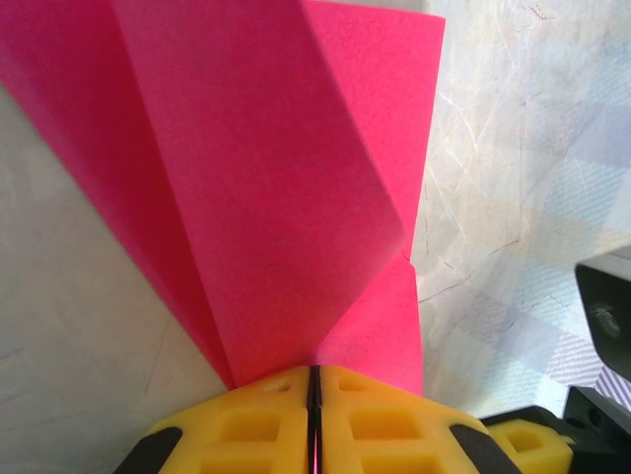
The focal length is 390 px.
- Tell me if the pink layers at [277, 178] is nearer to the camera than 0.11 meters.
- Yes
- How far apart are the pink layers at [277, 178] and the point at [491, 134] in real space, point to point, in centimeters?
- 7.8 centimeters
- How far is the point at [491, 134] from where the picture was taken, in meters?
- 0.114 meters
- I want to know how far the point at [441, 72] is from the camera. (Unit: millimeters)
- 89 millimeters
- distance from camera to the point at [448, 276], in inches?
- 4.9 inches
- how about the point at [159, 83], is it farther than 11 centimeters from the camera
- No
